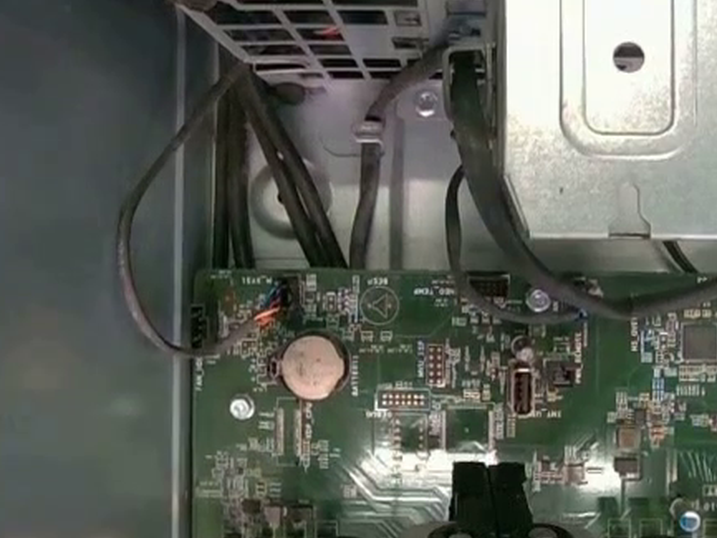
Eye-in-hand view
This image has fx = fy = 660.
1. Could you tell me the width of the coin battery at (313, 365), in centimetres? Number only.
2.2
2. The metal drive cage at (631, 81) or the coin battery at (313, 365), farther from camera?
coin battery
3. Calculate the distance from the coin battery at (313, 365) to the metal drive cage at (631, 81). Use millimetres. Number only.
129
